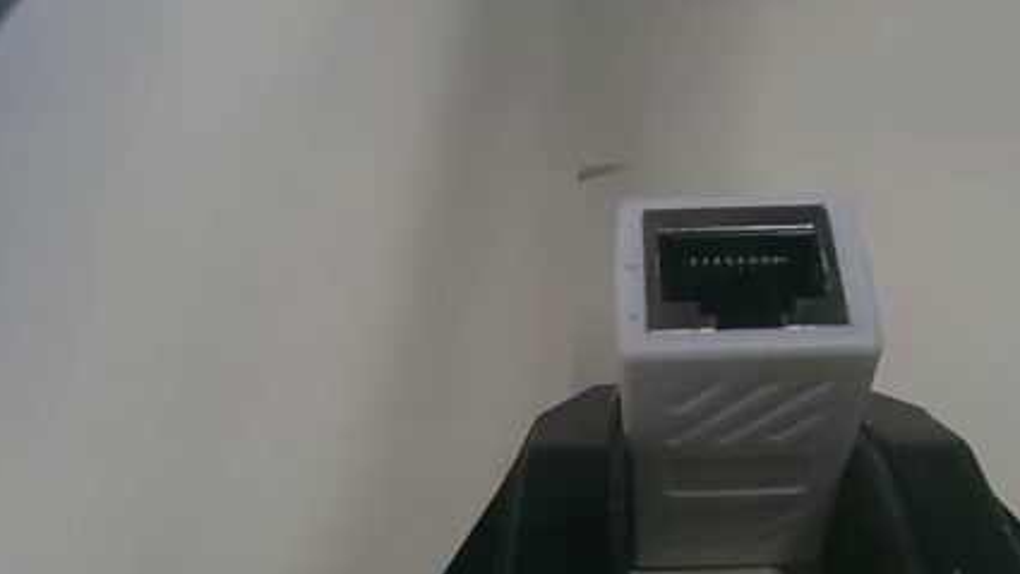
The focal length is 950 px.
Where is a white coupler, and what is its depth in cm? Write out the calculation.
Position in the image: (745, 349)
Edges: (622, 384), (870, 384)
Span in the image = 870 - 622 = 248 px
Actual span ≈ 2.0 cm
Depth = focal length * actual span / span in the image = 950 * 2.0 / 248 = 7.7 cm
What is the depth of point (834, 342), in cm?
7.2
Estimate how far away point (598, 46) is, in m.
0.150
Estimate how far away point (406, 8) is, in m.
0.155
